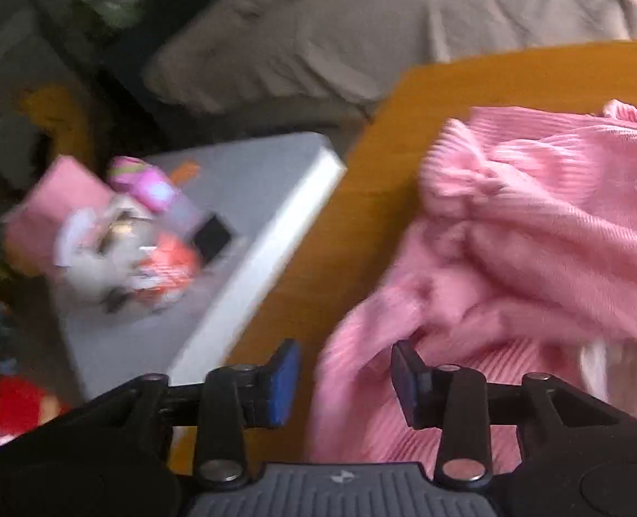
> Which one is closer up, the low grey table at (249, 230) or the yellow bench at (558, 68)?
The yellow bench.
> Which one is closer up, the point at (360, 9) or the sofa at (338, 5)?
The point at (360, 9).
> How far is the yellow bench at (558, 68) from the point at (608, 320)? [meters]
Approx. 0.23 m.
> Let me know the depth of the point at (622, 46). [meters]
Approx. 0.22 m.
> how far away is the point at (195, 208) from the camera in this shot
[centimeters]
Approx. 77 cm.
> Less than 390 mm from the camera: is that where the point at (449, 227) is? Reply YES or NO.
YES.
